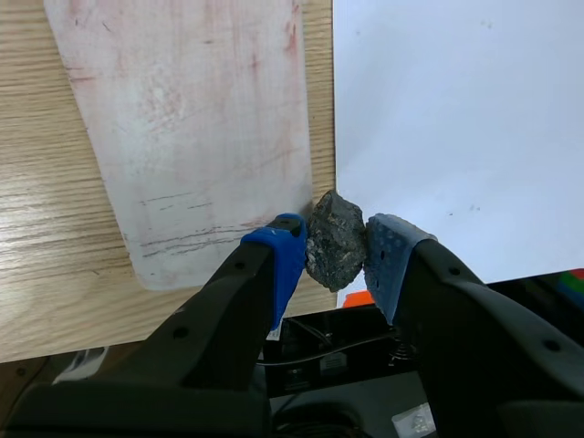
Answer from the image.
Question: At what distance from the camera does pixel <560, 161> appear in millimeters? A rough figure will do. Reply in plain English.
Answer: Roughly 140 mm.

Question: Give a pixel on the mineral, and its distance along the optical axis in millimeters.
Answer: <336, 238>, 129 mm

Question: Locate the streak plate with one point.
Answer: <182, 128>

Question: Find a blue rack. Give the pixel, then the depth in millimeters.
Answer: I can't answer that: there isn't a blue rack in the photo.

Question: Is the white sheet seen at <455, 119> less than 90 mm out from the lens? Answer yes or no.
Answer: no

